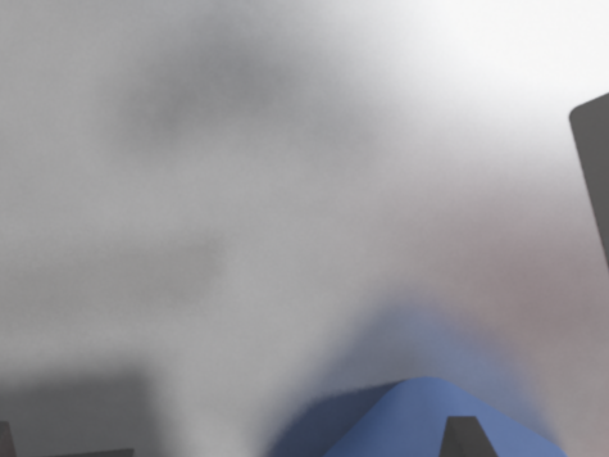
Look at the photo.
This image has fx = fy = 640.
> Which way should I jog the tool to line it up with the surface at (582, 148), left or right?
Right
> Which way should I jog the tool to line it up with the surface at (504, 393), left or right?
Right
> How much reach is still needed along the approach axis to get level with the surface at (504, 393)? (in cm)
Around 8.8 centimeters
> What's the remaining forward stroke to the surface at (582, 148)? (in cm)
Around 8.9 centimeters
